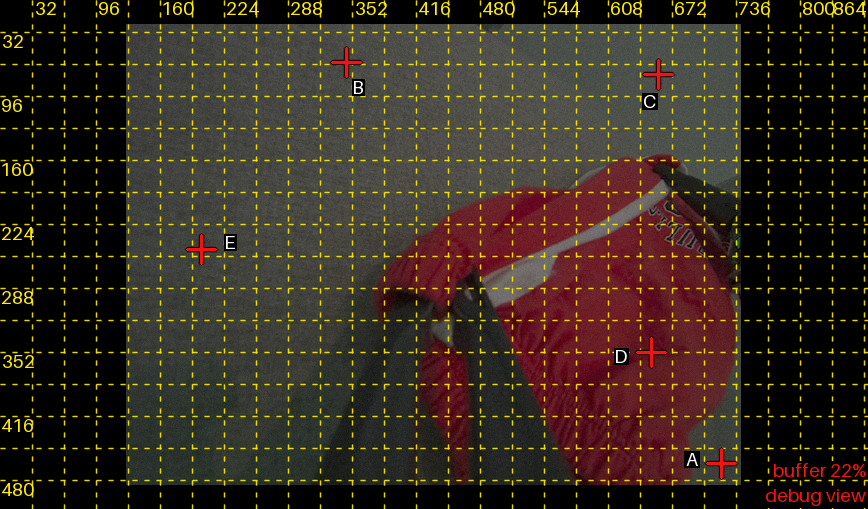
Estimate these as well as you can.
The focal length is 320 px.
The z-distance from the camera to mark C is sixty-two centimetres.
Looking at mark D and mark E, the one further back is mark D.
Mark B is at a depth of fourteen centimetres.
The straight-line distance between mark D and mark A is fourteen centimetres.
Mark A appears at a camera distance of twenty-one centimetres.
